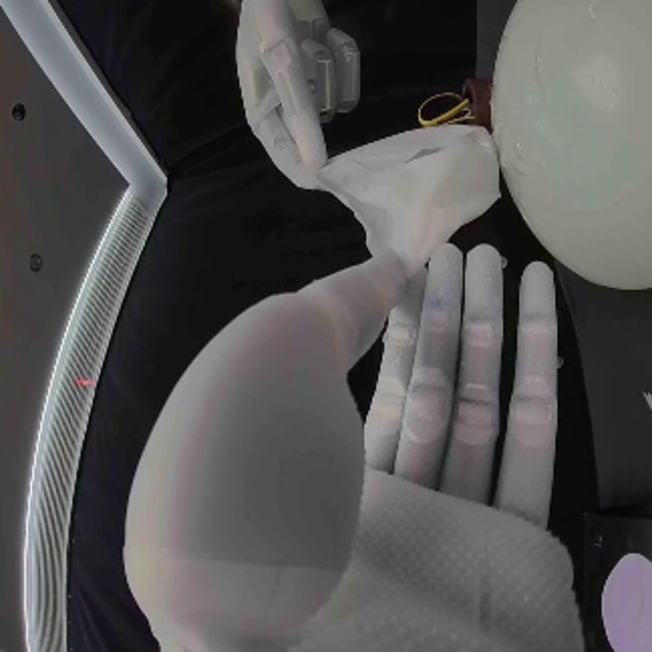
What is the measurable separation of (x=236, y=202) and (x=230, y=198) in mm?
62

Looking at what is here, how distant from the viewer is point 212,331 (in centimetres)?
89.7

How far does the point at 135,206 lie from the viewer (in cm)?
132.5

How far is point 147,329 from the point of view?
106.5cm

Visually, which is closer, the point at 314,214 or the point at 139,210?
the point at 314,214

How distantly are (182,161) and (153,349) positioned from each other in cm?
101.9

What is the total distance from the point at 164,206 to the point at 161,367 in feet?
3.054

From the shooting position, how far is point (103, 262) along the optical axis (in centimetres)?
115.7

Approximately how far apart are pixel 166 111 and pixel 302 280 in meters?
1.196

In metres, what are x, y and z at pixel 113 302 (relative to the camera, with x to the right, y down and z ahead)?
(-1.137, -0.113, 1.211)

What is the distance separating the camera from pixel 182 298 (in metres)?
1.035

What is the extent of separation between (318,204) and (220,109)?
74.2 centimetres

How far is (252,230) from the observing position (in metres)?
1.007

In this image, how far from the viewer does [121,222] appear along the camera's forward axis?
1.250 m

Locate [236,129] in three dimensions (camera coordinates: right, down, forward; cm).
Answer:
(-45.6, -80.1, 122.3)

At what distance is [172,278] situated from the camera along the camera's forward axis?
111.7 cm

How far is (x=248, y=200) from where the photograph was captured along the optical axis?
3.593 ft

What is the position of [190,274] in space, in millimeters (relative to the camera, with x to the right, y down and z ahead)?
(-573, -178, 1069)

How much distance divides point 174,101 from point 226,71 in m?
0.374
